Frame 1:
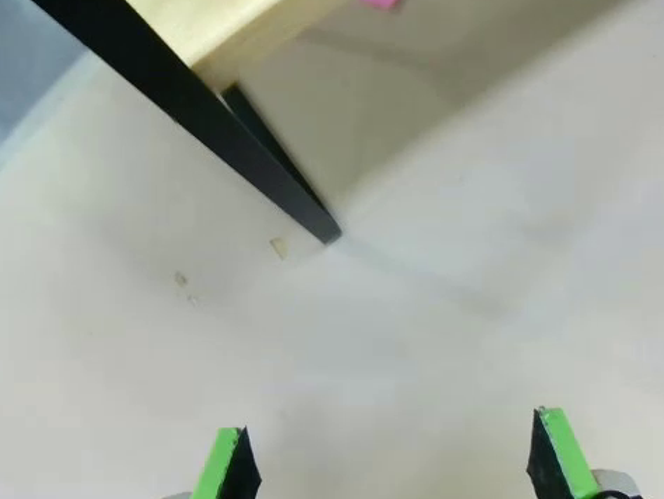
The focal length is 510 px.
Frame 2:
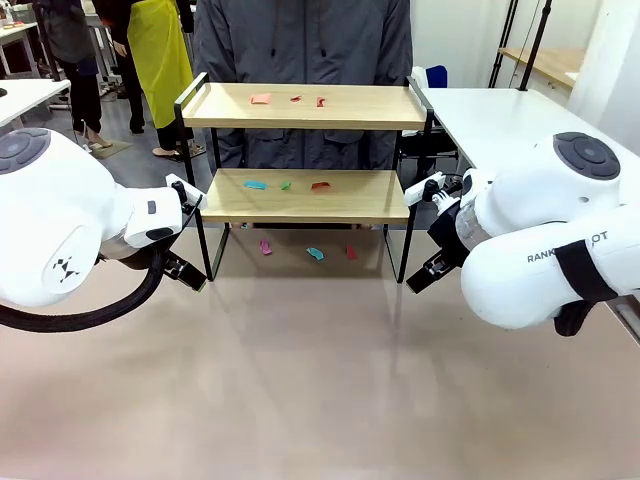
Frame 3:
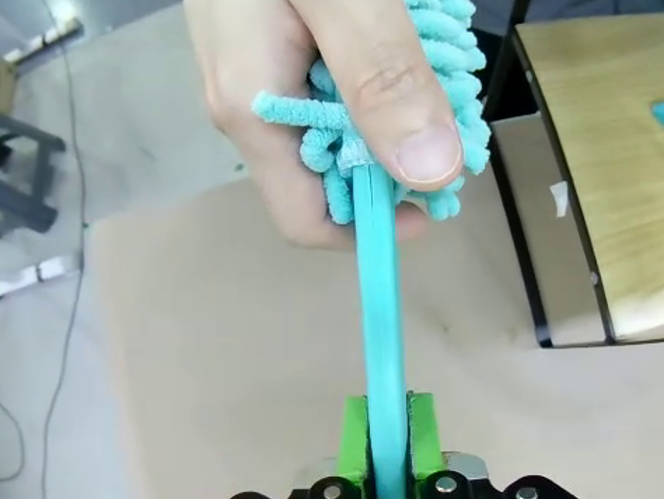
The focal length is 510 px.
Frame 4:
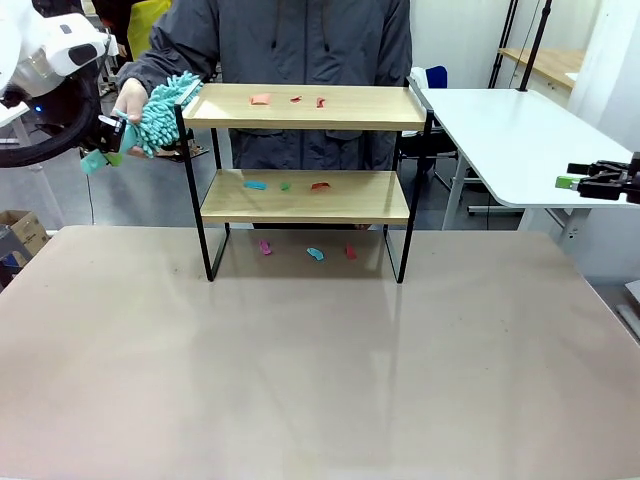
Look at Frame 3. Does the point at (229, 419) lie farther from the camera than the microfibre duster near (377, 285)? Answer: yes
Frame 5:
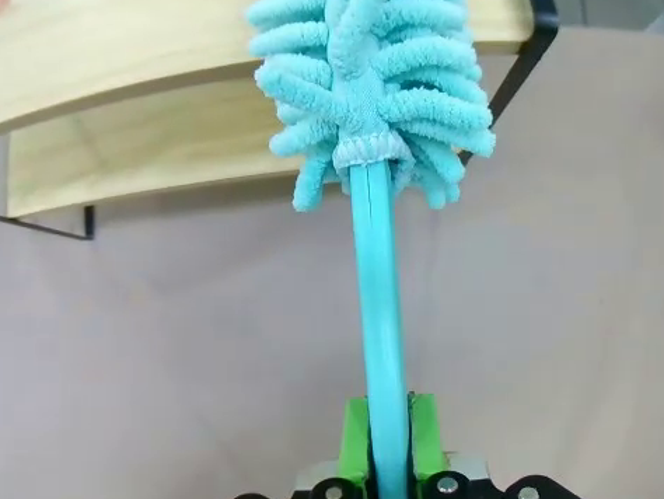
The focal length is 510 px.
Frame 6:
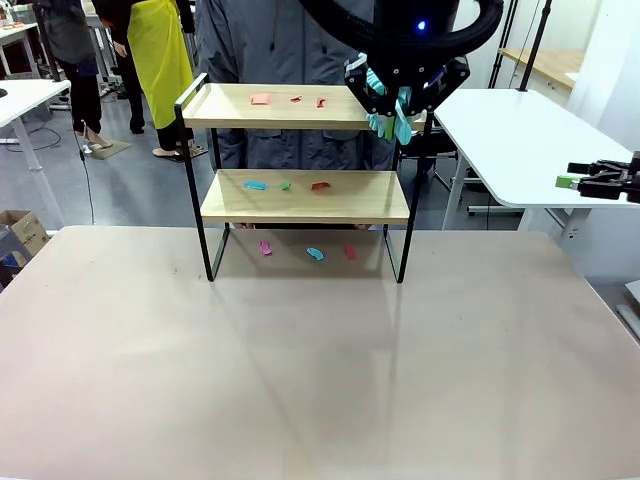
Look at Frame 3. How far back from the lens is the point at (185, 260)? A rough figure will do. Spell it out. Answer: four hundred fifty-seven millimetres
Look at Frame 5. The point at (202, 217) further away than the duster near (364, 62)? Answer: yes
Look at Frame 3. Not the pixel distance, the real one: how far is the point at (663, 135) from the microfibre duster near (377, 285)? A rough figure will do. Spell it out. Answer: two hundred forty-five millimetres
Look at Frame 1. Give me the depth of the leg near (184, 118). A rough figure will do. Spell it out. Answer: one hundred thirteen millimetres
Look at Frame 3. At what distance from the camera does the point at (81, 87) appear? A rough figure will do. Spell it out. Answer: one thousand six hundred twenty-three millimetres
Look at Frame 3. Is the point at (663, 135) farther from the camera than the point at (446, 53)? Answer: yes
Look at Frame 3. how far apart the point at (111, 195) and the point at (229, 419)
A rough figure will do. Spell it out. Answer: one thousand two hundred seventy-six millimetres
